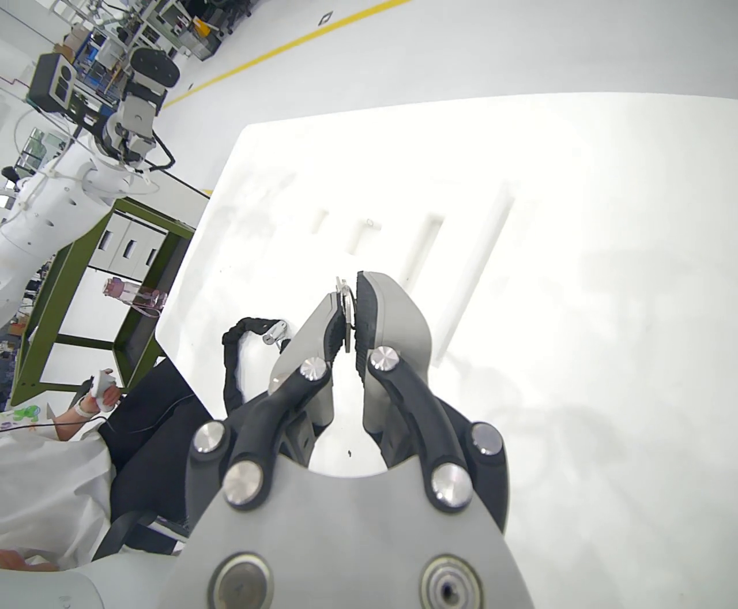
what depth is the spot at pixel column 555, row 30 at
Give it in mm. Return JSON.
Answer:
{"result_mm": 913}
Range to the spot at pixel column 173, row 500? Give it in mm. Return JSON.
Answer:
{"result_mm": 621}
What's the camera's distance to the spot at pixel column 353, row 373? Give it in mm. Return JSON.
Answer:
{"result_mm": 349}
Need depth of the spot at pixel column 406, row 199 from the camera. Give it in mm. Return JSON.
Answer:
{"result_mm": 324}
whether the spot at pixel column 340, row 121 is farther from the viewer than the spot at pixel column 81, row 560
Return JSON.
Answer:
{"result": false}
